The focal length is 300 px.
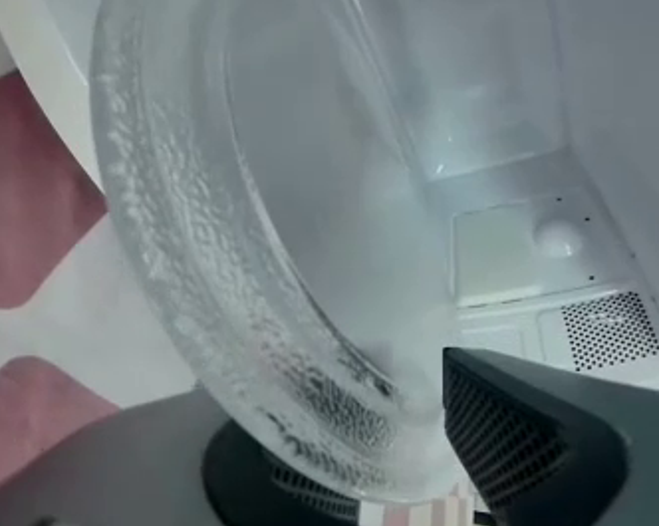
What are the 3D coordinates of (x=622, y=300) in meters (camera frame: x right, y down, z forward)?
(0.181, 0.034, 0.135)

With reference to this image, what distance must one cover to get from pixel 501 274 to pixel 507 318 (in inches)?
1.43

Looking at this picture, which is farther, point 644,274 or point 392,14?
point 392,14

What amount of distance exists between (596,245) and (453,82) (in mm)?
199

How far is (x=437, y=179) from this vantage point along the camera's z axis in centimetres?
29.7

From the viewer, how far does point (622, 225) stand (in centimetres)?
14.9

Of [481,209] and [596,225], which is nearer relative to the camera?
[596,225]

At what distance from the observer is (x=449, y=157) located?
284 millimetres

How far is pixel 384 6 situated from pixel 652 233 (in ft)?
0.939

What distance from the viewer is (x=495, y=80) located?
21.7 cm

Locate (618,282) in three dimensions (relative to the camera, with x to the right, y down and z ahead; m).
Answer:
(0.186, 0.022, 0.141)

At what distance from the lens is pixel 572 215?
0.186m

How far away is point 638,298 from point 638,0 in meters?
0.180

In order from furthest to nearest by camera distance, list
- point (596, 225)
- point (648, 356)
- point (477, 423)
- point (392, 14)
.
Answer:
point (392, 14), point (596, 225), point (648, 356), point (477, 423)

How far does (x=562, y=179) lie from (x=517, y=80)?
0.107m

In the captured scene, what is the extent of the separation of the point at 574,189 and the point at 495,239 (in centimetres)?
8.8

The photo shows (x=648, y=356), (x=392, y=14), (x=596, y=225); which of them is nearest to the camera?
(x=648, y=356)

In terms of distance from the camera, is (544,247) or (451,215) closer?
(544,247)

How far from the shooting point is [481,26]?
0.190 meters

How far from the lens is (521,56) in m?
0.192

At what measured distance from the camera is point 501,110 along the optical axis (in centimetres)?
23.3

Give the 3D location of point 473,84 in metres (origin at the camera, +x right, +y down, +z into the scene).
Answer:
(0.131, -0.171, 0.229)

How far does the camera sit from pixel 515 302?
0.598ft
